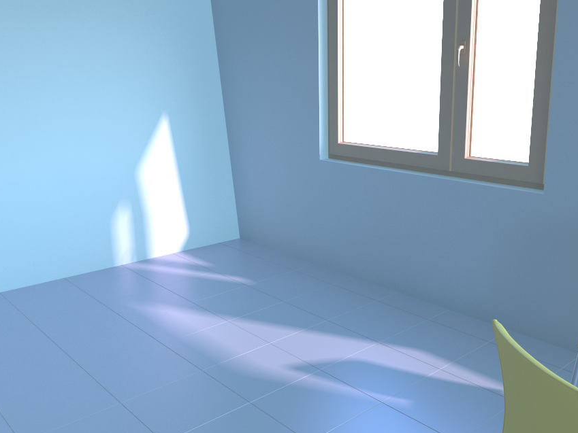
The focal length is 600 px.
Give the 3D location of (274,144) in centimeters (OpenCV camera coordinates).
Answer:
(-10, -50, 416)

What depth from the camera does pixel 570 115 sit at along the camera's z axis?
2.60 meters

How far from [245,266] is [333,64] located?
1434 millimetres

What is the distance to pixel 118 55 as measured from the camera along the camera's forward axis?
3986 mm

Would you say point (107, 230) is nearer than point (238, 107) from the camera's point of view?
Yes

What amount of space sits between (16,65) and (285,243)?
206cm

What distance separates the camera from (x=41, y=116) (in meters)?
3.69

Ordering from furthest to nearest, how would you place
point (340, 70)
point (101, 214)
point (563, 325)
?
1. point (101, 214)
2. point (340, 70)
3. point (563, 325)

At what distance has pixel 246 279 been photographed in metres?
3.81

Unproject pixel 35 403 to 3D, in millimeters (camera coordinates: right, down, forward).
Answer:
(-1028, 760, 2458)

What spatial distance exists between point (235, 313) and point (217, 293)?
0.32 meters

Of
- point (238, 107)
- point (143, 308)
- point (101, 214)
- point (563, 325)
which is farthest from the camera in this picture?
point (238, 107)

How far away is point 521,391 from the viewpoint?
139cm

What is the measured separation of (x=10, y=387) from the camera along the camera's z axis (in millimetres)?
2588

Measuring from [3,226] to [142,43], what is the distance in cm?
151

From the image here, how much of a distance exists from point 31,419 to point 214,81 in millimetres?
2819

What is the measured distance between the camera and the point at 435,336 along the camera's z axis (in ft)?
9.76

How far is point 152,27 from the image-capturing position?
414 cm

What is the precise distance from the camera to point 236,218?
4.67 meters

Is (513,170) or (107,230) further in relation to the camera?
(107,230)

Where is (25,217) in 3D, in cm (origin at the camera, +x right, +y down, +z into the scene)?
(-161, 0, 368)

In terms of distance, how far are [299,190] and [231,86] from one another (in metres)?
1.00

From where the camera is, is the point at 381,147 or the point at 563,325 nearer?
the point at 563,325
